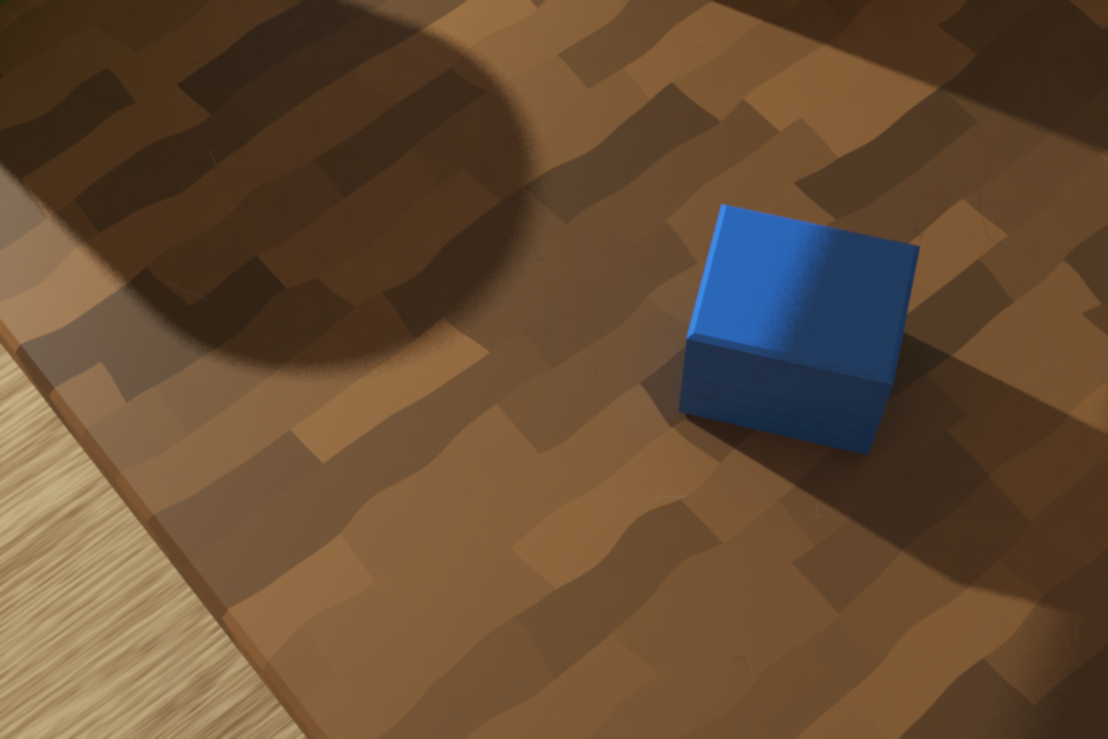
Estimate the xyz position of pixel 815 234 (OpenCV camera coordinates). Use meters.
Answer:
(0.056, -0.029, 0.371)

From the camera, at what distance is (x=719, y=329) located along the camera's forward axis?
361mm

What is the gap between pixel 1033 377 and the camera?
396mm

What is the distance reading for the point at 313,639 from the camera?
0.370m

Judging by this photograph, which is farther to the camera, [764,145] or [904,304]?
[764,145]

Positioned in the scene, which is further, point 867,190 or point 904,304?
point 867,190

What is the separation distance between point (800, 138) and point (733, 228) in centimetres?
6.5

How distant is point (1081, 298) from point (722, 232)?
94mm

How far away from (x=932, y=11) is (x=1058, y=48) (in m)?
0.033

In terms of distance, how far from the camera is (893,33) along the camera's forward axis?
0.441m

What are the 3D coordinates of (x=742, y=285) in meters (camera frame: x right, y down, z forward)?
(0.040, -0.018, 0.365)

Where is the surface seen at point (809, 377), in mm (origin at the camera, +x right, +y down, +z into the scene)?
(53, 2, 362)

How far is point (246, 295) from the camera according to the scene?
16.10 inches

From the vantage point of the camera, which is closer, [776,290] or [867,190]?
[776,290]

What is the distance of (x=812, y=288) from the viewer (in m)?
0.365

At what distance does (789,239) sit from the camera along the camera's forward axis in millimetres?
370

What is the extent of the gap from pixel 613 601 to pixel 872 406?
69 millimetres

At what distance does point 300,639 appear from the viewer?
37.0 cm

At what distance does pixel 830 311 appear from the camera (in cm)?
36.2

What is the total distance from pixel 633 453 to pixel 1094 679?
109 millimetres

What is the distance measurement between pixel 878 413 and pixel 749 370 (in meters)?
0.029
